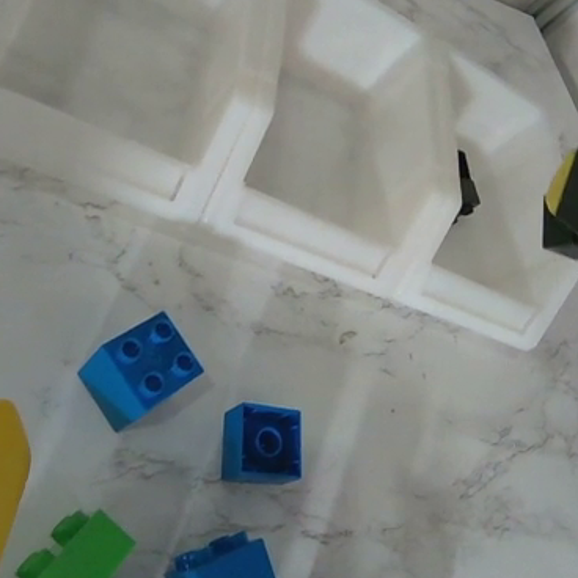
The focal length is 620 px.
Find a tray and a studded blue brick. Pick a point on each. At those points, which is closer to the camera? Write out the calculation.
Tray: at (220, 184), depth ≈ 29.9 cm
Studded blue brick: at (142, 368), depth ≈ 24.5 cm
Depths: 24.5 < 29.9
Closer: studded blue brick
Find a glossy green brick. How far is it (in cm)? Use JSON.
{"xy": [63, 569], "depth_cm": 20.6}
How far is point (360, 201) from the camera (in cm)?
40.3
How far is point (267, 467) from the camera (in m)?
0.278
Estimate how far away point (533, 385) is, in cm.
43.9
